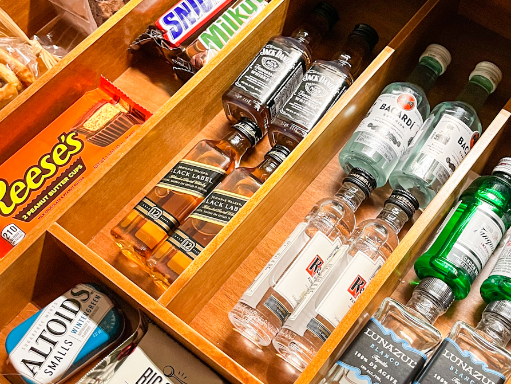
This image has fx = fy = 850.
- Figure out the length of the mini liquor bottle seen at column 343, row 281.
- 125 mm
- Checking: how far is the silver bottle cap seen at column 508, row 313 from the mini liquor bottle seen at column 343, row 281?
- 100 mm
